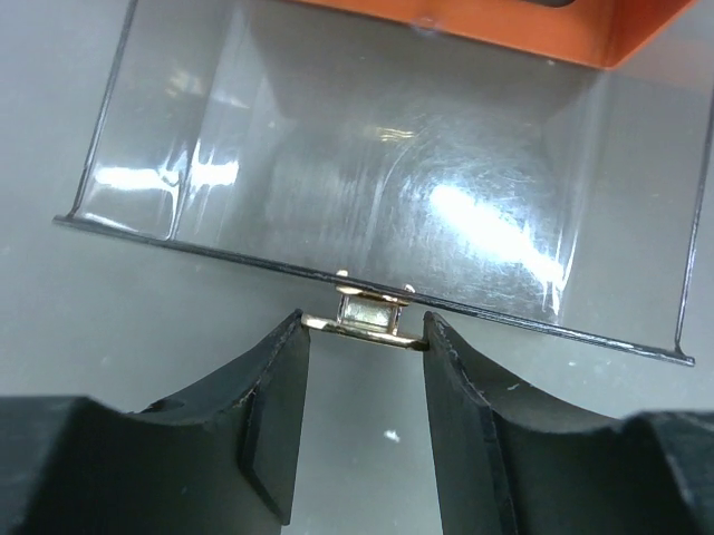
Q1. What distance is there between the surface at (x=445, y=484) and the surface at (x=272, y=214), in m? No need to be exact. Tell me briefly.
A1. Straight-line distance, the surface at (x=445, y=484) to the surface at (x=272, y=214): 0.12 meters.

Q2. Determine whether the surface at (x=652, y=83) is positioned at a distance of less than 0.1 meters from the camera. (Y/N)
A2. N

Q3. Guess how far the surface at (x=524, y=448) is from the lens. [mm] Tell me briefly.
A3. In camera coordinates, the surface at (x=524, y=448) has a depth of 52 millimeters.

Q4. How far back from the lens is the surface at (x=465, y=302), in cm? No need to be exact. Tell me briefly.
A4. In this image, the depth of the surface at (x=465, y=302) is roughly 18 centimeters.

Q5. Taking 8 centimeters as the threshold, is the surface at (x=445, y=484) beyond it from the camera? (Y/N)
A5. Y

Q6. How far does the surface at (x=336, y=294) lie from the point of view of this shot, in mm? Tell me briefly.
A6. The estimated depth of the surface at (x=336, y=294) from the camera is 174 millimeters.

